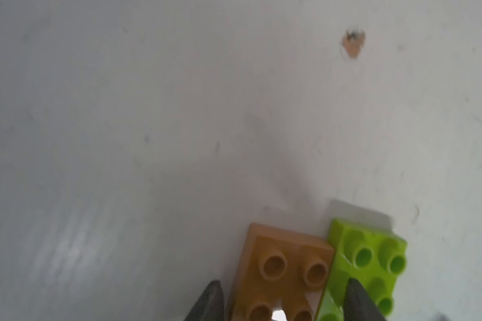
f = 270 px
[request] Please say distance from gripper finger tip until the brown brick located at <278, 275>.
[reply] 5 mm
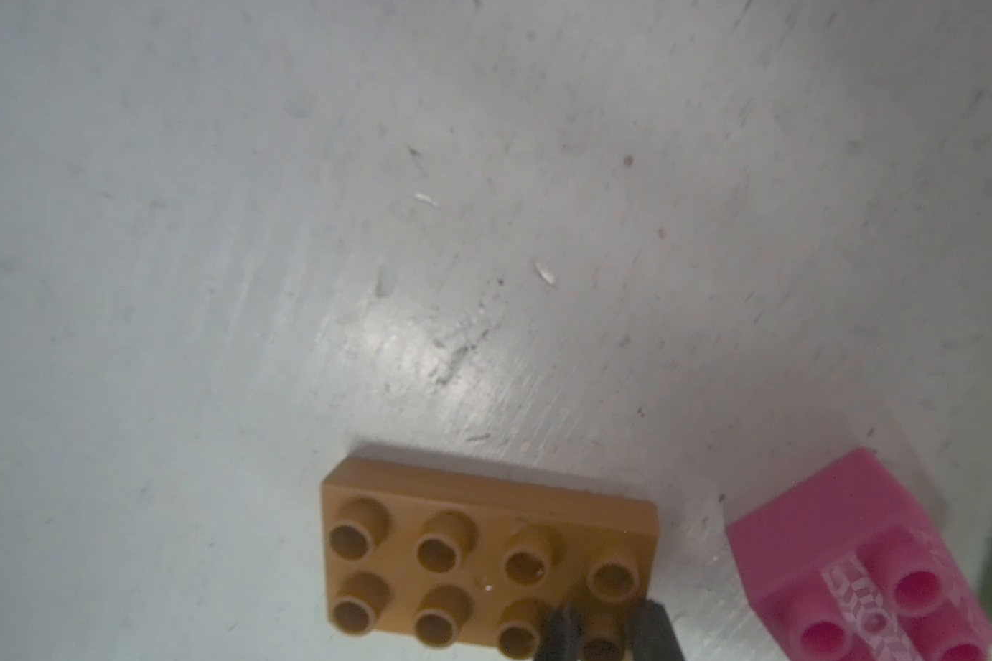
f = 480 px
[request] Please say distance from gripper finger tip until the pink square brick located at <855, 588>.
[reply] 48 mm
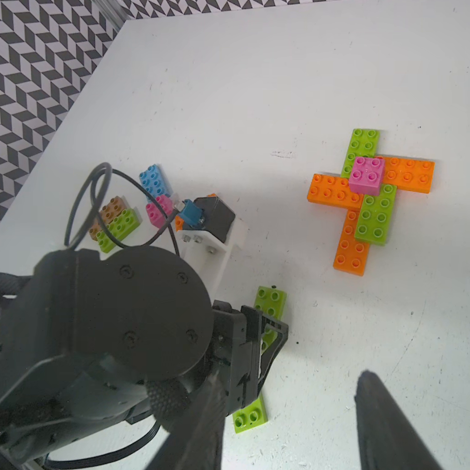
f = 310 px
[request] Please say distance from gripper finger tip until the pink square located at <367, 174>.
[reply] 264 mm
